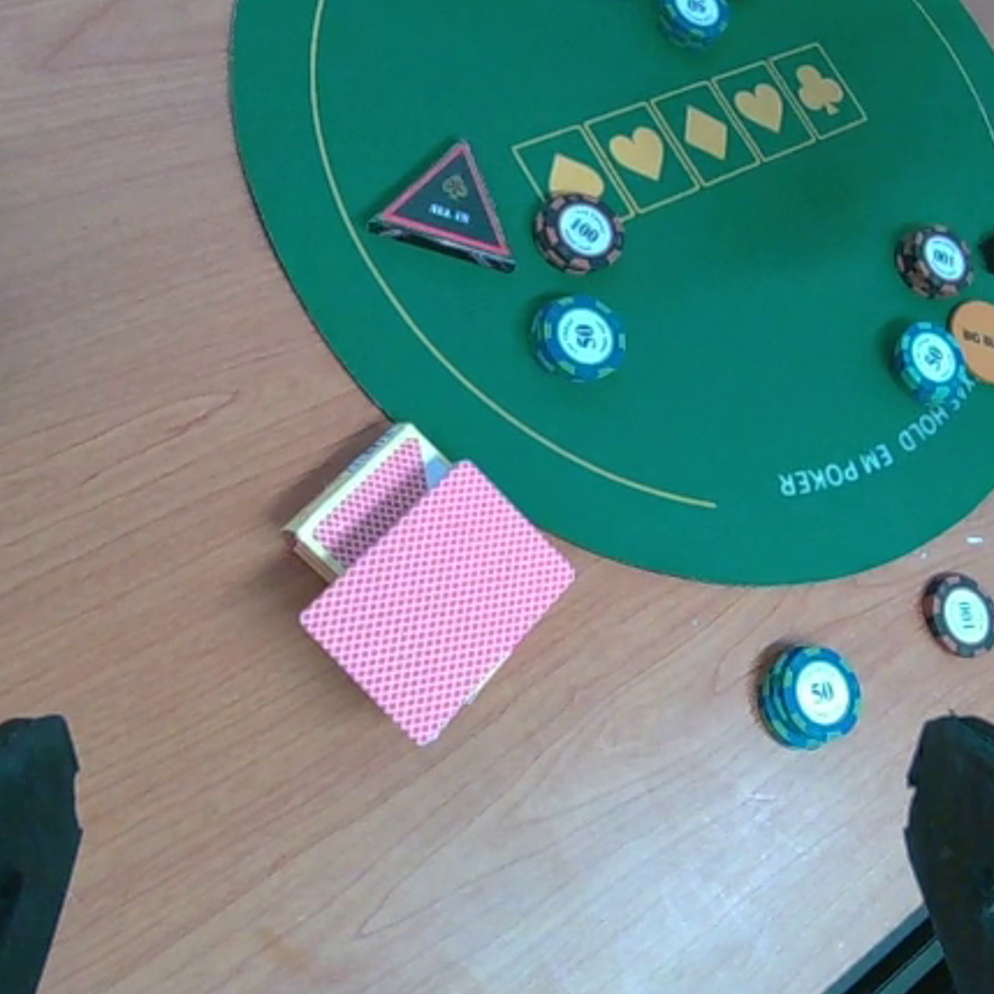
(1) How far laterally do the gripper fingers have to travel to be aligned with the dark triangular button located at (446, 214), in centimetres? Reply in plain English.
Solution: The lateral move that lines the hand up with the dark triangular button located at (446, 214) is 2.1 cm to the left.
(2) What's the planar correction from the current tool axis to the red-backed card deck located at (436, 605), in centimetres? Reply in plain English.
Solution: To center the red-backed card deck located at (436, 605) on the tool axis, the gripper moves 2.1 cm to the left and 12.1 cm down.
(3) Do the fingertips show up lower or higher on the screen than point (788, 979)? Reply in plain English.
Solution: In the photo, the fingertips appear higher than point (788, 979).
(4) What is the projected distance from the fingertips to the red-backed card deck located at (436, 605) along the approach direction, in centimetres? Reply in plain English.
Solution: The forward offset of the red-backed card deck located at (436, 605) from the gripper's fingertips along the gripper's axis is 20.6 cm.
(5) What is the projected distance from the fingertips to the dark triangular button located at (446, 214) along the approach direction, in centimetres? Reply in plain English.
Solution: In the gripper's forward direction, the gap from the tips to the dark triangular button located at (446, 214) measures 34.1 cm.
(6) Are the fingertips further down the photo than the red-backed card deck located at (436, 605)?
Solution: Yes.
